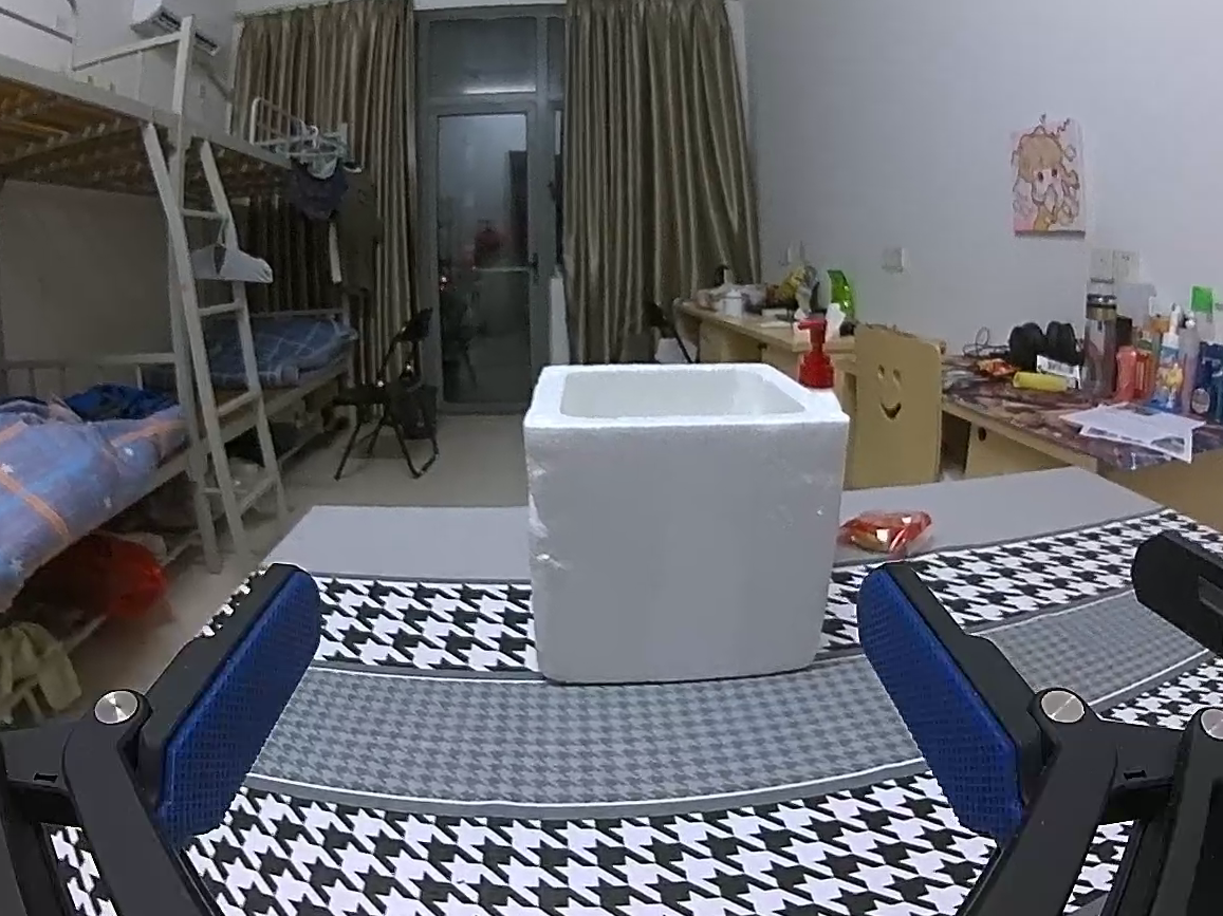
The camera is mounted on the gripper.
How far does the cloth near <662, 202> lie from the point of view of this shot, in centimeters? 383.6 centimeters
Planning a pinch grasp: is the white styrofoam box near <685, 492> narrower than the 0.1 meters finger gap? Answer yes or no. no
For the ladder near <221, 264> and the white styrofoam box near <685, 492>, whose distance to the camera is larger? the ladder
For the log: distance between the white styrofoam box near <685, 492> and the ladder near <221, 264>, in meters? 2.034 meters
